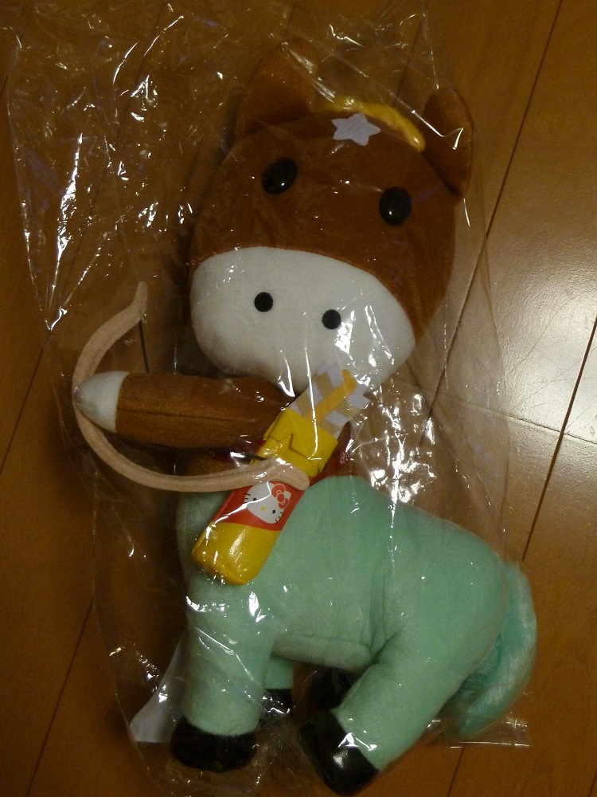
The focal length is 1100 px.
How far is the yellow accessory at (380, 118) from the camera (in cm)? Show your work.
Edge pixels: (324, 101), (425, 144)
Physical span ≈ 6.0 cm
Span in pixels = √((425 − 324)² + (144 − 101)²) = 110 px
Depth = focal length × physical span / span in pixels = 1100 × 6.0 / 110 = 60.0 cm
